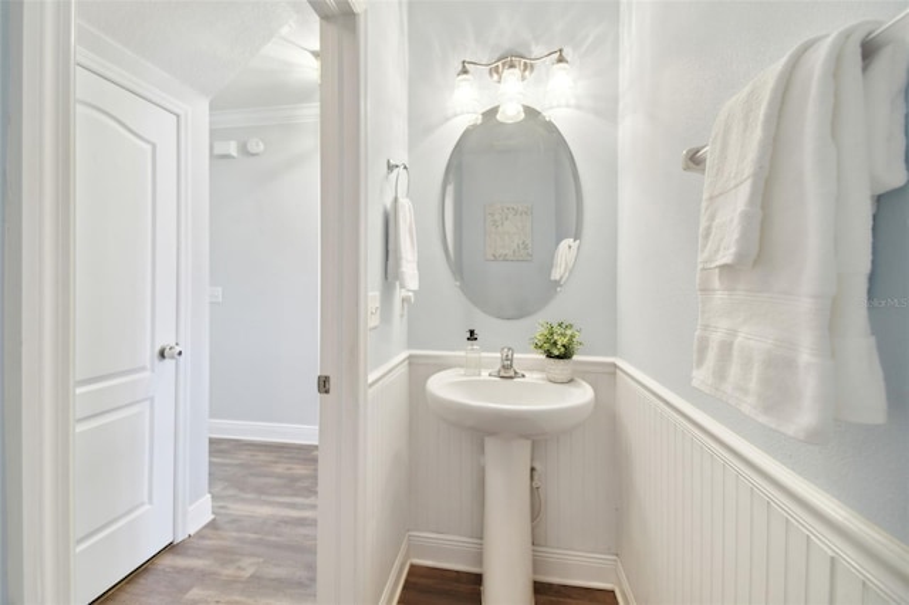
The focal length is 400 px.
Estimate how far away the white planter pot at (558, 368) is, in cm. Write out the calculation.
Opposite edges: (544, 369), (573, 369)
Real size ≈ 11.5 cm
Size in pixels = 573 - 544 = 29 px
Distance from the camera = focal length · real size / size in pixels = 400 · 11.5 / 29 = 158.6 cm
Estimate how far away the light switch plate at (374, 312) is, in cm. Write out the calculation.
Opposite edges: (374, 291), (374, 328)
Real size ≈ 12.4 cm
Size in pixels = 328 - 291 = 37 px
Distance from the camera = focal length · real size / size in pixels = 400 · 12.4 / 37 = 134.1 cm
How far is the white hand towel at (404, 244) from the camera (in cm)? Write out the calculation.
Opposite edges: (403, 196), (403, 289)
Real size ≈ 34.7 cm
Size in pixels = 289 - 196 = 93 px
Distance from the camera = focal length · real size / size in pixels = 400 · 34.7 / 93 = 149.2 cm
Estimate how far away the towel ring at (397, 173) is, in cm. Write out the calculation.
Opposite edges: (396, 162), (396, 195)
Real size ≈ 13.6 cm
Size in pixels = 195 - 162 = 33 px
Distance from the camera = focal length · real size / size in pixels = 400 · 13.6 / 33 = 164.8 cm
